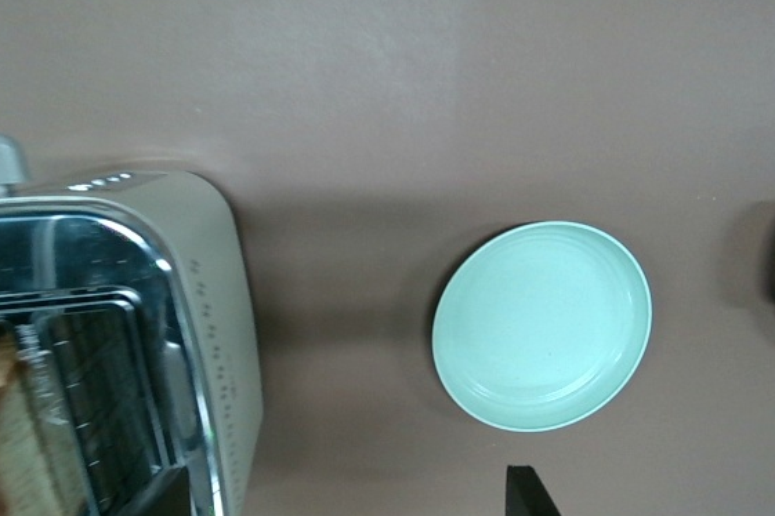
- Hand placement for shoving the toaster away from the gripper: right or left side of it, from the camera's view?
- Right.
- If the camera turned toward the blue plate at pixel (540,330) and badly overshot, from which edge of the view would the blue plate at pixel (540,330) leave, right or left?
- Left.
